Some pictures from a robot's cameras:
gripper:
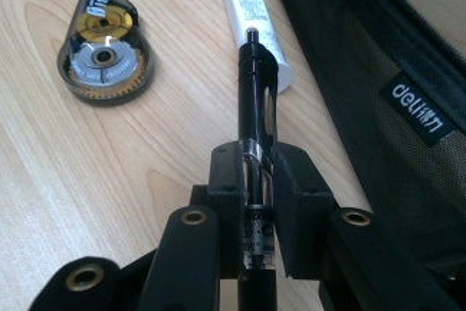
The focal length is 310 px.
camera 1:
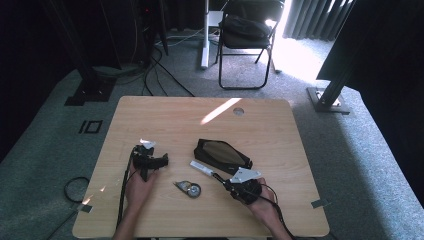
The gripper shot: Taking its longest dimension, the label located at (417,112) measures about 23 mm.
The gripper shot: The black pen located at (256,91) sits 110 mm from the camera.
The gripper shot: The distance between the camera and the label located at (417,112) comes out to 97 mm.
